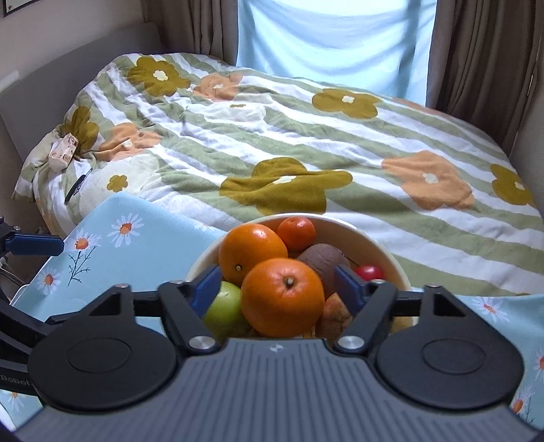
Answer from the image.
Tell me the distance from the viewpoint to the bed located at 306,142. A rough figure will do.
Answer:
29 inches
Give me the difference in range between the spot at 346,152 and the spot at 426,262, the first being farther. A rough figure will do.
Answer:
10 inches
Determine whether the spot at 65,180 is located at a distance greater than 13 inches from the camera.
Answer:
yes
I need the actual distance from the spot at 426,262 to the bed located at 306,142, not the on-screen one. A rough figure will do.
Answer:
19 inches
